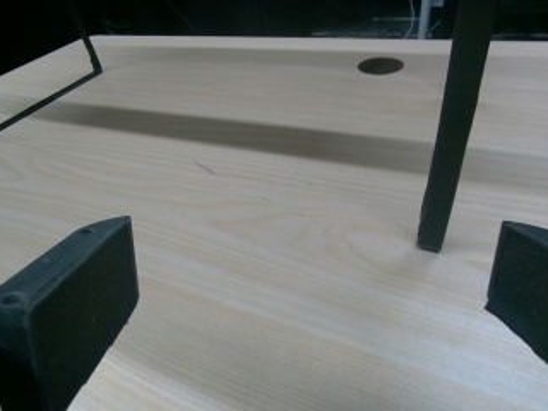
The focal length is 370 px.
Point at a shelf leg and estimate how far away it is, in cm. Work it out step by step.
Pixel: (449, 129)
Opposite edges: (439, 121), (469, 127)
Size in pixels = sqrt((469 - 439)**2 + (127 - 121)**2) = 31 px
Physical size ~ 1.2 cm
Depth = focal length * physical size / size in pixels = 370 * 1.2 / 31 = 14.3 cm
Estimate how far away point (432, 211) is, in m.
0.183
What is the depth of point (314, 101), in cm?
34.8
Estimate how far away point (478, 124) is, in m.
0.286
